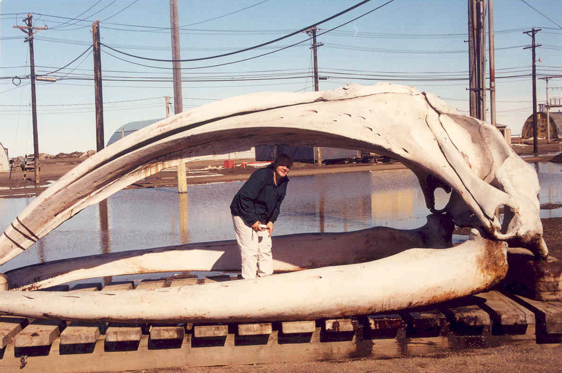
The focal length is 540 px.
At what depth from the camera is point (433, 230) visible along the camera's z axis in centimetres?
553

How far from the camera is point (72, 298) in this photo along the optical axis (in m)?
4.14

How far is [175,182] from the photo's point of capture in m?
24.6

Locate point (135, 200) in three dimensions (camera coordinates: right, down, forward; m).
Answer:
(-4.67, 0.46, 17.25)

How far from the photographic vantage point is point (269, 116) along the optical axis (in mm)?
4391

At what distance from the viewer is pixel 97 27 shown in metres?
21.7

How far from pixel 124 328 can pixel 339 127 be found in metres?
2.31

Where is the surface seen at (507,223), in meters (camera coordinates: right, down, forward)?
(1.87, 0.31, 4.44)

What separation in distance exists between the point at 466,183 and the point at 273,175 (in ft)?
5.69

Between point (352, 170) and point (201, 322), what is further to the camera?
point (352, 170)

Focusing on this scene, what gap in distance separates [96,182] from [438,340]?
309cm

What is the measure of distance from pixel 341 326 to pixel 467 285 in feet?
3.43

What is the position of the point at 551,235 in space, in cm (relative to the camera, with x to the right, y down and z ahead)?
(413, 75, 821)

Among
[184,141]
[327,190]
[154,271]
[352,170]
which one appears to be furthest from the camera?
[352,170]

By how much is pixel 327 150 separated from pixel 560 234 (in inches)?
1039

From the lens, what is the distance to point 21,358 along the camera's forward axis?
4.11 m

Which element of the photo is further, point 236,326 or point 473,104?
point 473,104

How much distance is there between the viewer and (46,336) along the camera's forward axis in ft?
13.2

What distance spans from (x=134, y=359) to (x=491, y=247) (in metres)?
2.96

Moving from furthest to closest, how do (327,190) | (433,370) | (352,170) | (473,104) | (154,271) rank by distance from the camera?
(352,170) → (327,190) → (473,104) → (154,271) → (433,370)

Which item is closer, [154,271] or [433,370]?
[433,370]

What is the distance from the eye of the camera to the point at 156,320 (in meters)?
4.02

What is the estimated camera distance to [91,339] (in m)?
4.03
